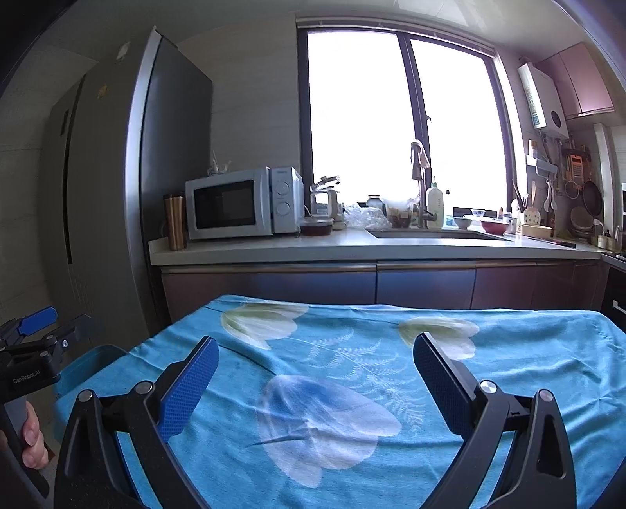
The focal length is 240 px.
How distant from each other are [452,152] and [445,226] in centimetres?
51.8

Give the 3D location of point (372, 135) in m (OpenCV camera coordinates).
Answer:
(0.323, -0.764, 1.168)

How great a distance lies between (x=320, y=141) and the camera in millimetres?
1200

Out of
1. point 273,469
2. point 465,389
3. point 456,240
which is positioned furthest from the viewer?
point 456,240

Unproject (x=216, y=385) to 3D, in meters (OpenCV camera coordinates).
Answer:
(-0.118, 0.137, 0.250)

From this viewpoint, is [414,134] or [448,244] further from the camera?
[414,134]

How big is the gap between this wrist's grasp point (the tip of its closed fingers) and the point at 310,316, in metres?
0.290

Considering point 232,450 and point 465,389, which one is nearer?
point 465,389

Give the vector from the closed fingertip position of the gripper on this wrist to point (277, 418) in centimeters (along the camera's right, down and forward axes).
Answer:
(-3.8, 11.0, 7.7)

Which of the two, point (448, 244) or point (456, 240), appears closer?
point (448, 244)

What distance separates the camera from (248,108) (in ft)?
3.479

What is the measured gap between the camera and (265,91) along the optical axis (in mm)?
1032

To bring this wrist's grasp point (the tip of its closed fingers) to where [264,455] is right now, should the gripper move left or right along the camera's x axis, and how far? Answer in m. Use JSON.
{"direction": "left", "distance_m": 0.045}

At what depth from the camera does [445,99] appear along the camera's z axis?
1.061m

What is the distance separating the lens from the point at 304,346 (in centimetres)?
33.7

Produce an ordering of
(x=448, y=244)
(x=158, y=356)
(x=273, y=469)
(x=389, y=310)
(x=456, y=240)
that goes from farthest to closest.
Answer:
(x=456, y=240) → (x=448, y=244) → (x=389, y=310) → (x=158, y=356) → (x=273, y=469)

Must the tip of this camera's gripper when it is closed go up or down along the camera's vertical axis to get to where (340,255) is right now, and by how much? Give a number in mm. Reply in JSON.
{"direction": "up", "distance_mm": 80}

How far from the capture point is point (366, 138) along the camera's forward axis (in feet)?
3.856

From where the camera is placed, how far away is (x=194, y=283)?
71.9 cm

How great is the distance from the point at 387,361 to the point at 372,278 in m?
0.400

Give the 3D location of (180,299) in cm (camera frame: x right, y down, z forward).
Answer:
(-46.8, 9.8, 74.3)

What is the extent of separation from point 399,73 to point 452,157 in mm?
627

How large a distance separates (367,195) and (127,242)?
1.102m

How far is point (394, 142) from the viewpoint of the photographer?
3.837ft

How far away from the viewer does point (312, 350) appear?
12.87 inches

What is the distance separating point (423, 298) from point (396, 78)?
1323 mm

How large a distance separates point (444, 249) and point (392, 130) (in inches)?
35.64
